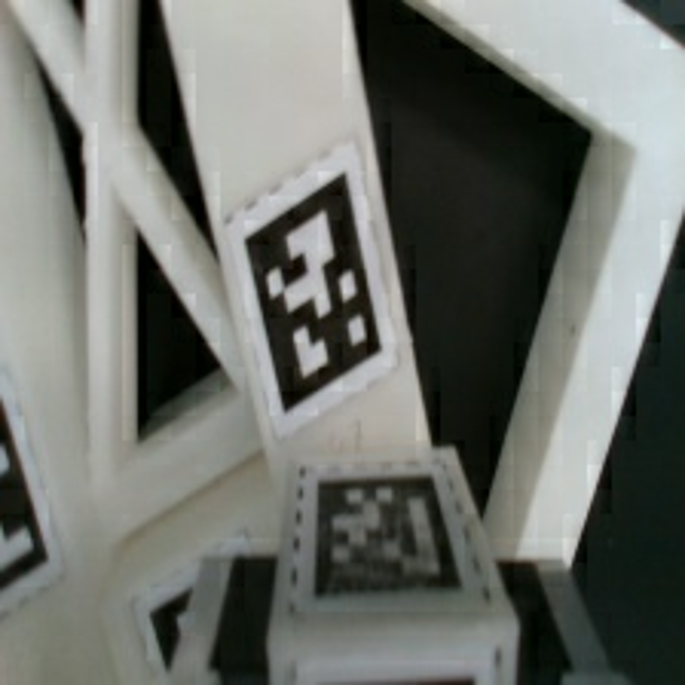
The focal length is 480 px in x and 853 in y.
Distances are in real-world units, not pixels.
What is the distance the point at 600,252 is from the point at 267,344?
0.117 m

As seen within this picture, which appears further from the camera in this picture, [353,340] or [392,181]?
[392,181]

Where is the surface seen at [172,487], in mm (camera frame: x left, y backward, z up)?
(42, -115, -20)

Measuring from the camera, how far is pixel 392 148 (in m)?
0.179

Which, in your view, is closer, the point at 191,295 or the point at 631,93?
the point at 191,295

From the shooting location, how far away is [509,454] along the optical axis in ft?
0.638

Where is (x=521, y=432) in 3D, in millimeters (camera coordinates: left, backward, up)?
(-68, -188, -21)

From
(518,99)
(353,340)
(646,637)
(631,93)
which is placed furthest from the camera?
(646,637)

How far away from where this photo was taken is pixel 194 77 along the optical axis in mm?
94

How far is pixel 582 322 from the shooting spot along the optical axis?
0.162 metres

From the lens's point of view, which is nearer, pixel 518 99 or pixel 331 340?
pixel 331 340

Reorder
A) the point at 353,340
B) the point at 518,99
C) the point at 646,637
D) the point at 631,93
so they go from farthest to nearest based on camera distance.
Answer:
the point at 646,637 > the point at 518,99 > the point at 631,93 > the point at 353,340

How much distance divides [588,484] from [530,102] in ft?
0.261

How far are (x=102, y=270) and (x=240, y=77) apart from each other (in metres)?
0.043

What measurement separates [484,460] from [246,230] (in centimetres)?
13.7

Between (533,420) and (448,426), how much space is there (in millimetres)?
33

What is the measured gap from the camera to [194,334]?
18.9 centimetres

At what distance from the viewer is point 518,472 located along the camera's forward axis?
184 millimetres

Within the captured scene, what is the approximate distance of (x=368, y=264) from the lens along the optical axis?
0.317ft

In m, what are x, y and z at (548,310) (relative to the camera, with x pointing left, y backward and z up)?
(-0.077, -0.184, 0.006)

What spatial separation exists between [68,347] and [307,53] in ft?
0.224

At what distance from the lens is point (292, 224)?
0.096m

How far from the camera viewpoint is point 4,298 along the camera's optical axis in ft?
0.340
